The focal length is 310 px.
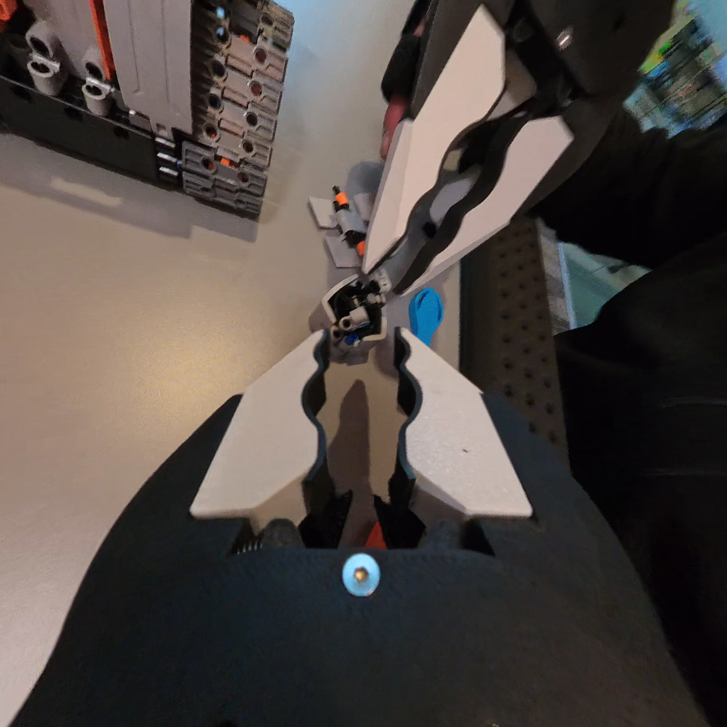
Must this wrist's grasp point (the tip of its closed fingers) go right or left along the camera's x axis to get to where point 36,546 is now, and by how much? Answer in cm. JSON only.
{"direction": "left", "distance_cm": 11.6}

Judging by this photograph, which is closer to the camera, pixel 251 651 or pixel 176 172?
pixel 251 651

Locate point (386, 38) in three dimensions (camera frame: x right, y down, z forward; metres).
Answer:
(0.025, -0.360, 0.337)

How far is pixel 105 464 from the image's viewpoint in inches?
4.86

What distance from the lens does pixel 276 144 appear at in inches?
8.56

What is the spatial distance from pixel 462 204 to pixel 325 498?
164 millimetres

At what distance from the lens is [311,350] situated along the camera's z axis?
0.115 meters

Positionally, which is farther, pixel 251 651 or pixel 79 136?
pixel 79 136

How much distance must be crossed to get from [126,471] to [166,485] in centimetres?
8.2

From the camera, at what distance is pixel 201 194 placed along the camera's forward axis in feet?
0.528

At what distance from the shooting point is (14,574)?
10.4cm

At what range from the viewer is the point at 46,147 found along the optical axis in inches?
5.83

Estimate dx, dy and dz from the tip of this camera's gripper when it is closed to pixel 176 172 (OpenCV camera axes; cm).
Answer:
(-9.6, -8.2, 0.4)

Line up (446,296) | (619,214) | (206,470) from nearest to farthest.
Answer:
(206,470)
(446,296)
(619,214)

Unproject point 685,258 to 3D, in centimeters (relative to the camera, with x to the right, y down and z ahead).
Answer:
(28.2, -9.2, 26.7)

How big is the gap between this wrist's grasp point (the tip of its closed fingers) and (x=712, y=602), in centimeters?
24.1

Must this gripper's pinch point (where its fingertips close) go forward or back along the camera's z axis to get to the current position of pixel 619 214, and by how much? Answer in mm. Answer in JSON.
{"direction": "forward", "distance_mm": 181}

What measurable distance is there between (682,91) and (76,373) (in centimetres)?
519.4

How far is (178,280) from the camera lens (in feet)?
0.519

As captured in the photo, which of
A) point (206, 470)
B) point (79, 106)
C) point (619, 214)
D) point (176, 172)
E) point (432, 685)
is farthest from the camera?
point (619, 214)

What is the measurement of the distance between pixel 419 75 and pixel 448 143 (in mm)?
26

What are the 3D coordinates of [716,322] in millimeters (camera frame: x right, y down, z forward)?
(253, -29, 219)

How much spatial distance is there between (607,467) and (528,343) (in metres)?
0.104

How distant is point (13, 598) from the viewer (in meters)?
0.103

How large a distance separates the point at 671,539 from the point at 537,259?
241mm

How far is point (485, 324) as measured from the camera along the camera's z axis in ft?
0.774

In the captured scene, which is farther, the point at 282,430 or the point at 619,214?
the point at 619,214
